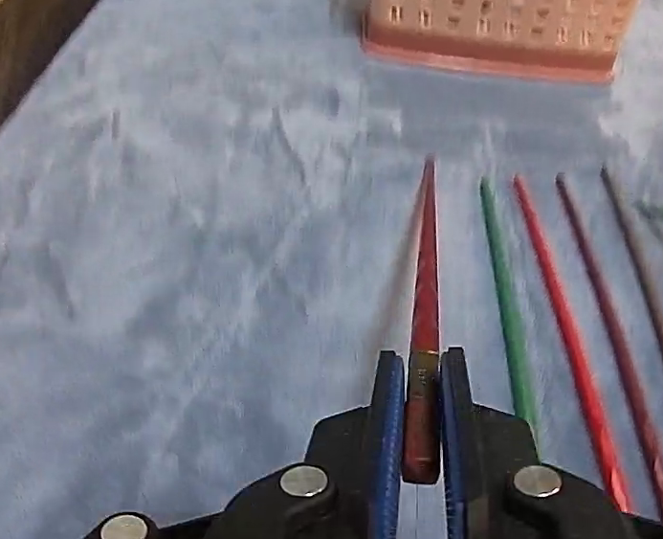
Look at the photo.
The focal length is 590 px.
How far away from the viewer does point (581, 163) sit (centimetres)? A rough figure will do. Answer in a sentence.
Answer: Measured from the camera, point (581, 163) is 32 centimetres away.
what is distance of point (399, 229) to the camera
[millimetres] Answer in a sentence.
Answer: Measured from the camera, point (399, 229) is 285 millimetres away.
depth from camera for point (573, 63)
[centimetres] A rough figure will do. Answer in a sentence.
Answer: Point (573, 63) lies at roughly 36 centimetres from the camera.
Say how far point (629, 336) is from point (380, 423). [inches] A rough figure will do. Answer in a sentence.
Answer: The direct distance between point (629, 336) and point (380, 423) works out to 8 inches.
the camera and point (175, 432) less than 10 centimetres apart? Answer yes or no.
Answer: no
